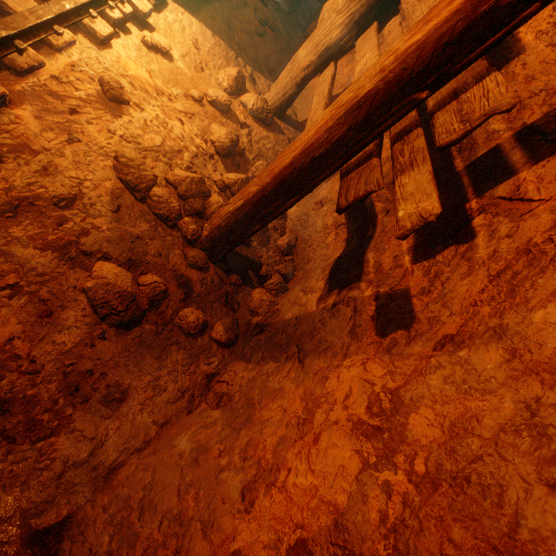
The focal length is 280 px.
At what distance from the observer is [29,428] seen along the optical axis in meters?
1.39

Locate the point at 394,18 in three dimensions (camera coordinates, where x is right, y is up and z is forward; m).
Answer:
(0.98, 2.18, 2.34)

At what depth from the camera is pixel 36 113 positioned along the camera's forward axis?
6.03 ft

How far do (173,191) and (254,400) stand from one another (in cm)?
170

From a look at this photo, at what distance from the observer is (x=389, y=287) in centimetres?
162

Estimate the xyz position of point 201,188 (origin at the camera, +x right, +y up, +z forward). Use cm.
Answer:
(-63, 73, 229)

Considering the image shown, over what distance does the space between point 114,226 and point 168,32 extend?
272cm

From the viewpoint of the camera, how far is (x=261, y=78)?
13.7ft

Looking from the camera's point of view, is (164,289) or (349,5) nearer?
(164,289)

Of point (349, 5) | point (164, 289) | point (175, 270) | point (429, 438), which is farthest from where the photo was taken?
point (349, 5)

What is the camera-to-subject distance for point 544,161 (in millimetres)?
1284

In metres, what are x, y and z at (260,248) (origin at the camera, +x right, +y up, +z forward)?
(-0.19, 0.31, 2.93)

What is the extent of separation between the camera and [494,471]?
759 mm

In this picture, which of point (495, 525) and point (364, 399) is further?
point (364, 399)

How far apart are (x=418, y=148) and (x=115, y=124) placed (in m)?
2.17

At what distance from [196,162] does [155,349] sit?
173 centimetres

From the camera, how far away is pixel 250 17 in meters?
4.50

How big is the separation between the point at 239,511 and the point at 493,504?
2.73ft

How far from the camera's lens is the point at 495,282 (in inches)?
44.9

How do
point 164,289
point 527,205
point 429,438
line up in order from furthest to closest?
point 164,289 → point 527,205 → point 429,438

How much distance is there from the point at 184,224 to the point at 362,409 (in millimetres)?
1721

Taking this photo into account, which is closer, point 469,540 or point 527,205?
point 469,540

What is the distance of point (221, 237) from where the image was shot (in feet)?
6.79
